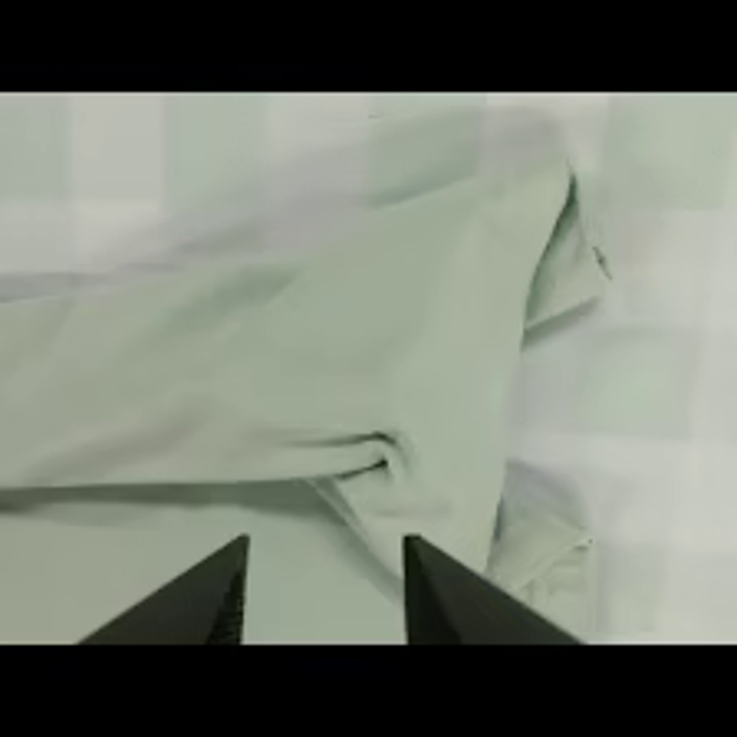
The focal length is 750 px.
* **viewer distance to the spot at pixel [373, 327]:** 0.284m
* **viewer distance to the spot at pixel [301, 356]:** 0.294m
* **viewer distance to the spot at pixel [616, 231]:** 0.257m
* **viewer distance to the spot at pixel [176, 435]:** 0.314m
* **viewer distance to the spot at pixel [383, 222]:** 0.275m
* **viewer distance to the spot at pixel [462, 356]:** 0.279m
